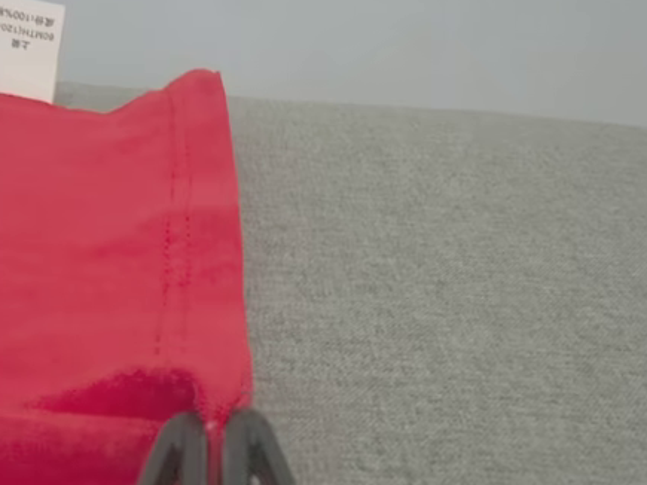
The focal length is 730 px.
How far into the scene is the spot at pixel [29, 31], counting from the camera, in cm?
23.9

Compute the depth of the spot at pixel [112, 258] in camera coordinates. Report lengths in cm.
17.1

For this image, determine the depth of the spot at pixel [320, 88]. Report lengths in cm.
44.9

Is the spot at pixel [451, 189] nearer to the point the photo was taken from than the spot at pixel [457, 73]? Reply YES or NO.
YES

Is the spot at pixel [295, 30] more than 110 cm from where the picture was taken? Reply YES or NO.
NO

